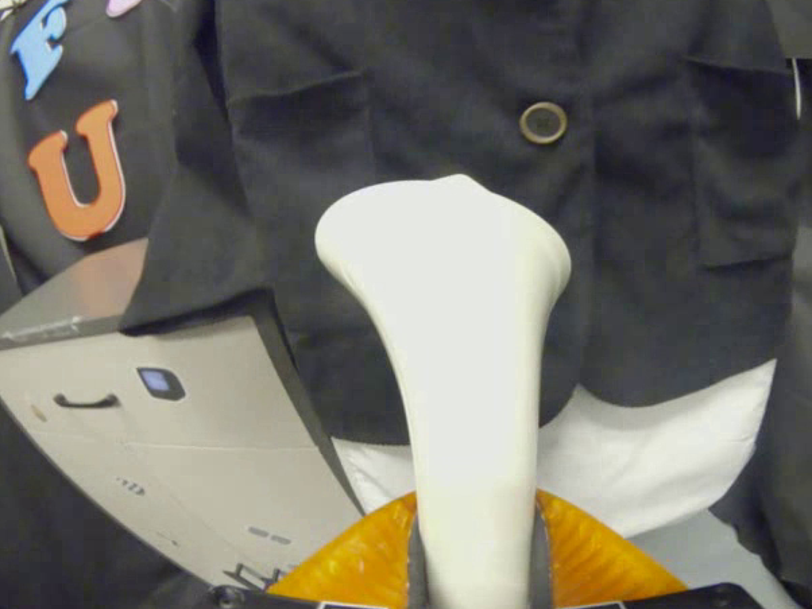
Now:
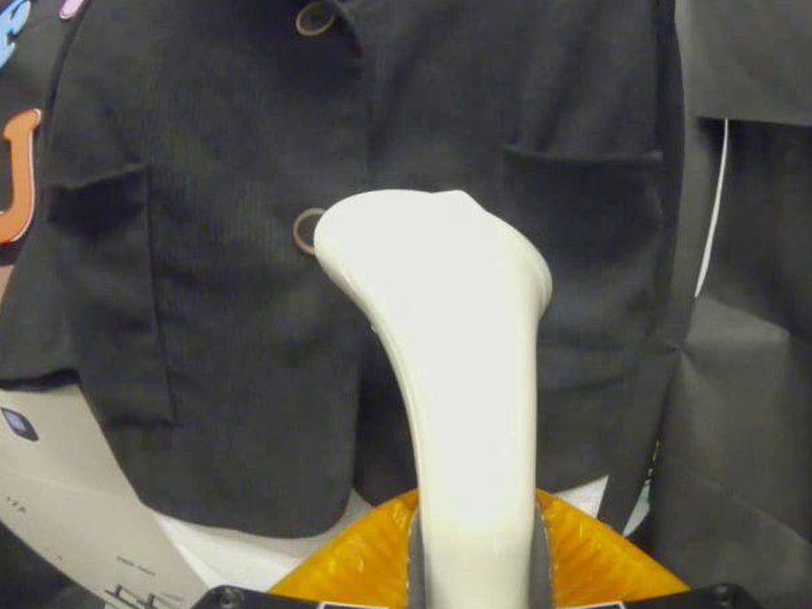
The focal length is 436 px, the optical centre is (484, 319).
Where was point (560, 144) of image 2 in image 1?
[723, 58]
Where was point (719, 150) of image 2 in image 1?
[797, 86]
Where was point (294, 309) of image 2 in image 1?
[532, 192]
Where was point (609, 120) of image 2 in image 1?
[747, 45]
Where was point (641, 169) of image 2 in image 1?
[785, 80]
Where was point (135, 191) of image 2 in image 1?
[354, 94]
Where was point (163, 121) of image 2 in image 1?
[369, 32]
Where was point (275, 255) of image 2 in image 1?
[505, 146]
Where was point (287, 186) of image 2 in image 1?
[509, 86]
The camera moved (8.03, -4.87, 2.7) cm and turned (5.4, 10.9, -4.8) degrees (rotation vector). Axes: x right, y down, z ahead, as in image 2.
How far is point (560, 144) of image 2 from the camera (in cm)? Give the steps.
Same point in image 1: (723, 58)
Lens distortion: too large to triangulate
Depth: about 20.4 cm
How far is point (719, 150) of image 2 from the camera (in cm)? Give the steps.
Same point in image 1: (797, 86)
Lens distortion: too large to triangulate
Depth: about 70.8 cm
